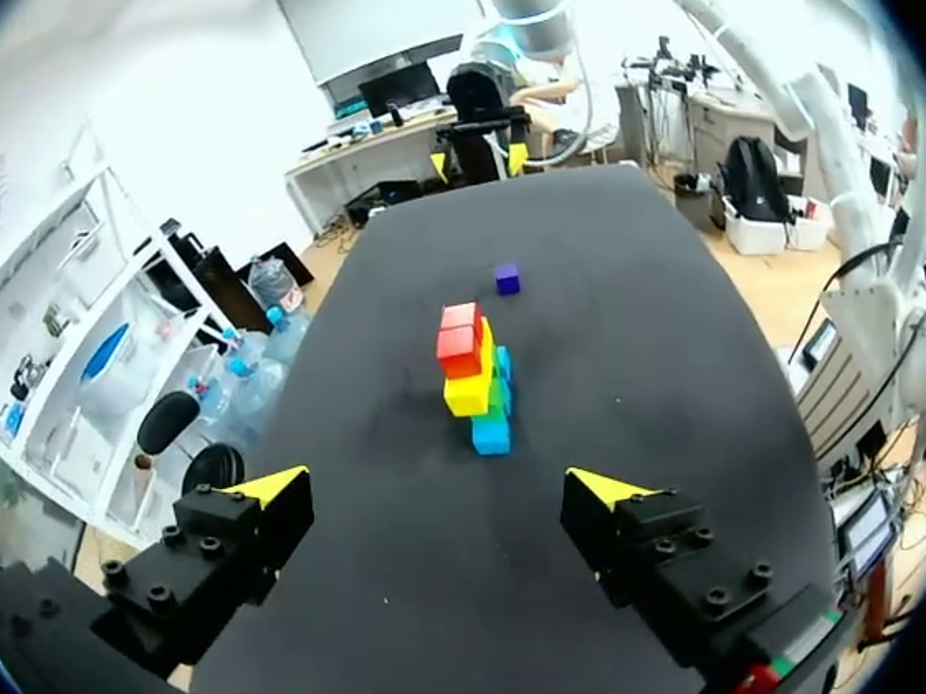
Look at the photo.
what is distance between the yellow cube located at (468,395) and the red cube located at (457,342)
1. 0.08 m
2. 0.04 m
2.
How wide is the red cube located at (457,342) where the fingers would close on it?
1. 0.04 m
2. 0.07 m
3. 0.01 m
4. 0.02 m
1.
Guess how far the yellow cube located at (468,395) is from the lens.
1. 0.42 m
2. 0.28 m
2.
